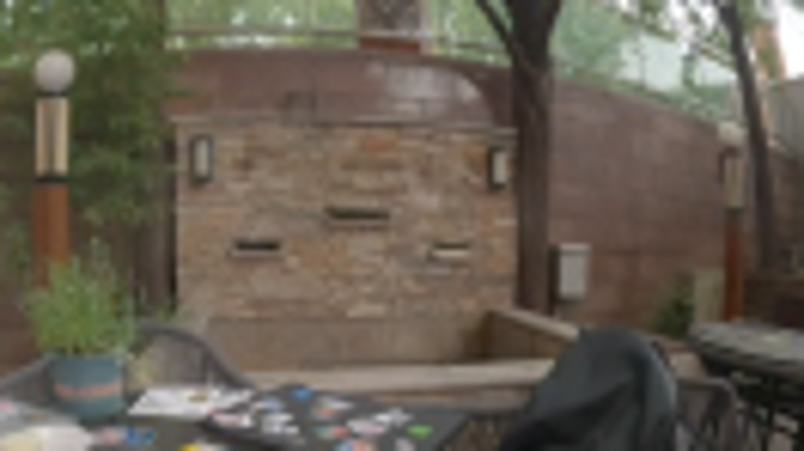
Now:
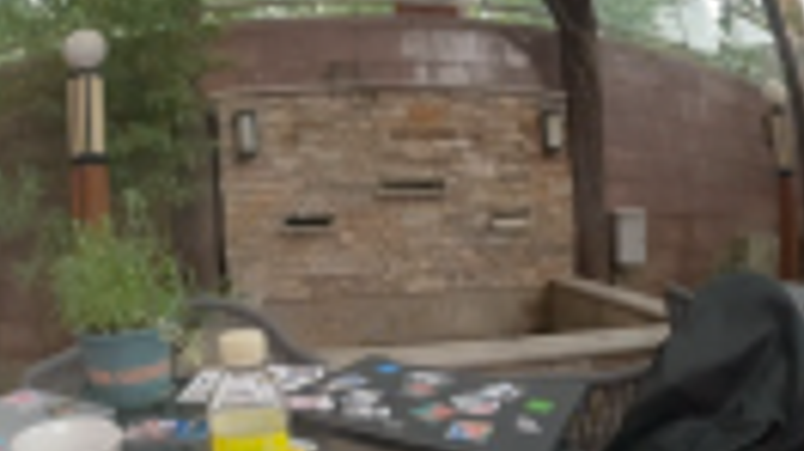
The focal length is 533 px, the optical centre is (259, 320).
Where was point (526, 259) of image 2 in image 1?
[466, 289]
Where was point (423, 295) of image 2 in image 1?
[363, 320]
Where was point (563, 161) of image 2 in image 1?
[508, 197]
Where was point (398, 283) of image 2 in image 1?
[340, 308]
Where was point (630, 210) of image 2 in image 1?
[574, 245]
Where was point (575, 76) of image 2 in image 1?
[526, 114]
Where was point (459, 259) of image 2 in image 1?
[400, 286]
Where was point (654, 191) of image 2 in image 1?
[600, 227]
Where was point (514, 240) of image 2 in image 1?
[454, 271]
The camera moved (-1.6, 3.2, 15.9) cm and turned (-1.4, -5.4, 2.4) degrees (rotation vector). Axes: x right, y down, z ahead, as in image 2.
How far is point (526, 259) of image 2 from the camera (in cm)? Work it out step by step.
Match in image 1: (466, 289)
Lens distortion: too large to triangulate
Depth by eye ≈ 320.8 cm
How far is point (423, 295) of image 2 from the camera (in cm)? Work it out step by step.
Match in image 1: (363, 320)
Lens distortion: small
Without the rotation = (363, 320) rotated by (1.4, 5.4, -2.4) degrees = (416, 301)
Disparity in x = 416 - 423 = -7 px, too small to triangulate
Depth by eye ≈ 326.5 cm
